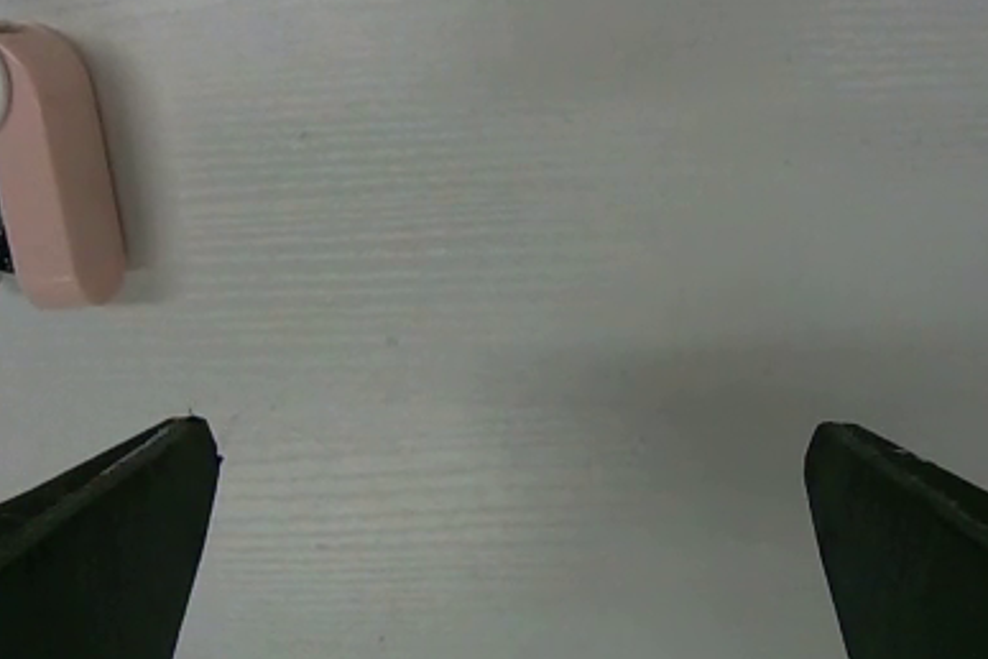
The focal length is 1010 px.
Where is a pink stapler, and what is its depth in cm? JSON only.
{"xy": [11, 197], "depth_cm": 22.1}
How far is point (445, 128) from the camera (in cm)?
22.1
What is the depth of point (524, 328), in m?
0.23
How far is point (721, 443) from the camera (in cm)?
22.7
